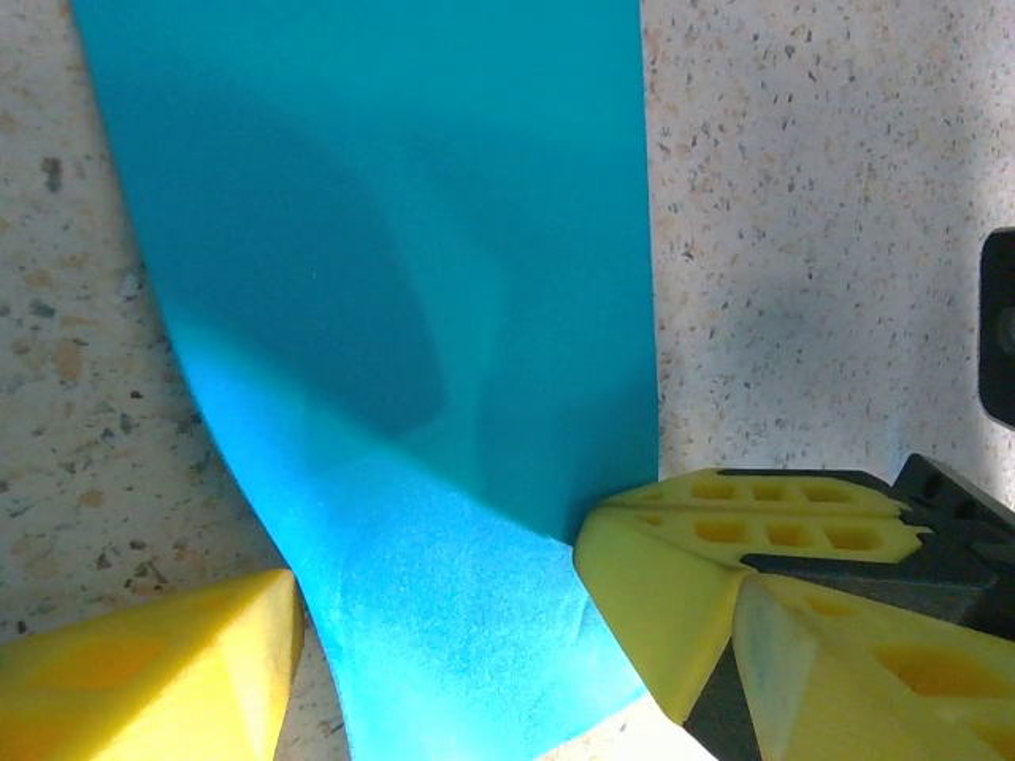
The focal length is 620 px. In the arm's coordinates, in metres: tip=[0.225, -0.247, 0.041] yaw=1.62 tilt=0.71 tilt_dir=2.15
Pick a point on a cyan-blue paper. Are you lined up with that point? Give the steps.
Cyan-blue paper: at (389, 197)
Spot straight below the gripper: (423, 543)
Offset right in the image ~ -0.006 m
Offset up in the image ~ 0.063 m
Image right, in the arm's axes = (cos(yaw), sin(yaw)) = (cos(1.62), sin(1.62)) = (-0.049, 0.999)
Image up, in the arm's axes = (-sin(yaw), cos(yaw)) = (-0.999, -0.049)
Move = offset right * image right + offset up * image up = -0.006 * (-0.049, 0.999) + 0.063 * (-0.999, -0.049) = (-0.063, -0.009) m
New position = tip + move = (0.225, -0.247) + (-0.063, -0.009) = (0.162, -0.256) m
Distance to move = sqrt((-0.063)**2 + (-0.009)**2) = 0.064 m
Lined up (within 0.02 m)? 0.064 >= 0.02, so no
